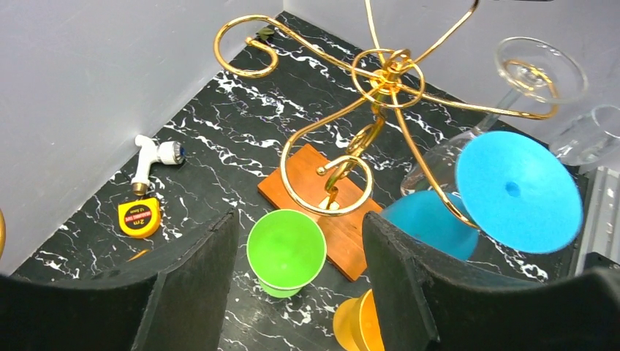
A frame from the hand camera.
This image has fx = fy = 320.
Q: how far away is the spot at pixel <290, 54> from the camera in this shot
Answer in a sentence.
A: The spot at pixel <290, 54> appears at a camera distance of 672mm.
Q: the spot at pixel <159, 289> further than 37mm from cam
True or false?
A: True.
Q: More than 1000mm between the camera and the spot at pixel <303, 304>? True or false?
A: False.
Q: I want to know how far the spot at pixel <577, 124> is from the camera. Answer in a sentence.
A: The distance between the lens and the spot at pixel <577, 124> is 459mm.
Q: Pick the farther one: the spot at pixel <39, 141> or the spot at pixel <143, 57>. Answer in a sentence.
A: In terms of distance to the camera, between the spot at pixel <39, 141> and the spot at pixel <143, 57> the larger belongs to the spot at pixel <143, 57>.
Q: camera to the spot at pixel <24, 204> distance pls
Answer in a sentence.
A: The z-distance from the camera to the spot at pixel <24, 204> is 411mm.
